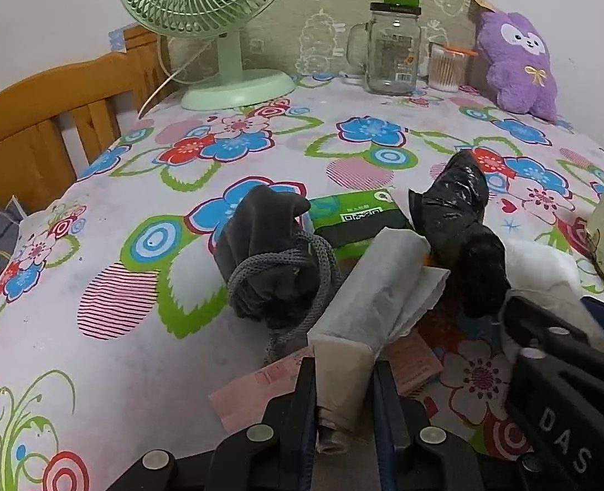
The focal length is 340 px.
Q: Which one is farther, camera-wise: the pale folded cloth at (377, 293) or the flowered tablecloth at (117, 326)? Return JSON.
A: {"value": "flowered tablecloth"}
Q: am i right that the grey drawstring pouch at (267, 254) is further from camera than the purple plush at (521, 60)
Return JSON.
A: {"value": false}
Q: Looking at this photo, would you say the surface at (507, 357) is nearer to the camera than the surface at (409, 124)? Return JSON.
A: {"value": true}
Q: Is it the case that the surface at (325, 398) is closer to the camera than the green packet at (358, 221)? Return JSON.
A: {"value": true}
